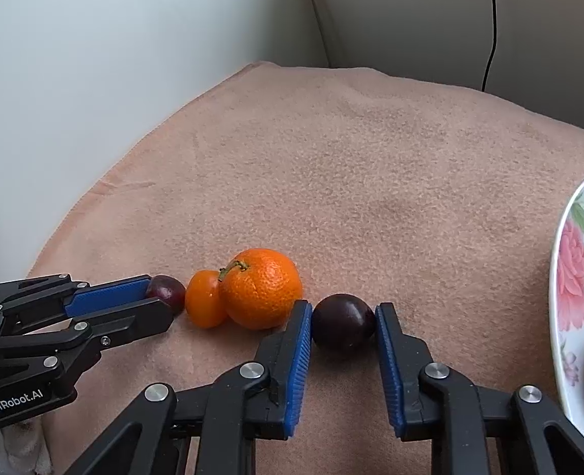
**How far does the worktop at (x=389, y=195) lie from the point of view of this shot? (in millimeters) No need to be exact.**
162 mm

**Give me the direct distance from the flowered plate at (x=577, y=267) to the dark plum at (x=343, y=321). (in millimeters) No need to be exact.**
94 mm

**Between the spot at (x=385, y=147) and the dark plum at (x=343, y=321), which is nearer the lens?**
the dark plum at (x=343, y=321)

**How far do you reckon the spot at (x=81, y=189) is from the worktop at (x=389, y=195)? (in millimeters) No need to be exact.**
310 mm

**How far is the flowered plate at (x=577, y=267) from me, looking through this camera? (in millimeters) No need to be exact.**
79 mm

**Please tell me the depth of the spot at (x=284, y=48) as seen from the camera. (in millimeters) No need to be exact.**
396 mm

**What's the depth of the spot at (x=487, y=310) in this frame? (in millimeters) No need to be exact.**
109 mm

